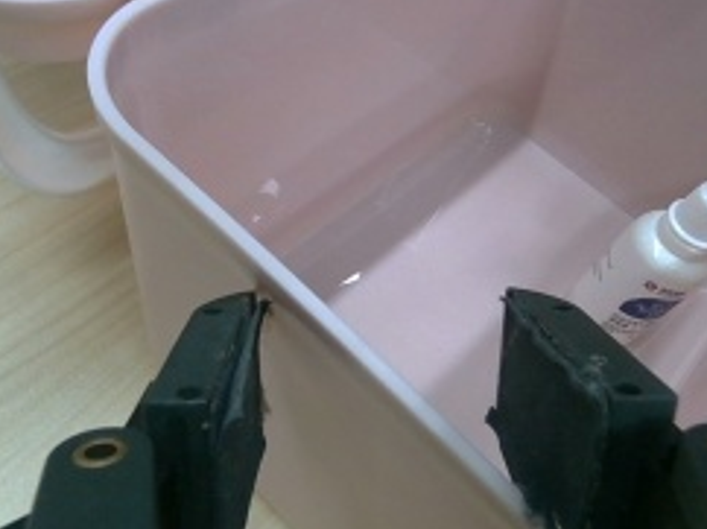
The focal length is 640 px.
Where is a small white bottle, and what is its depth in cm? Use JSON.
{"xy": [658, 264], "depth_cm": 20.8}
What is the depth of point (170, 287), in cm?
13.6
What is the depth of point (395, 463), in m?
0.10
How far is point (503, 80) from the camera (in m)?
0.28
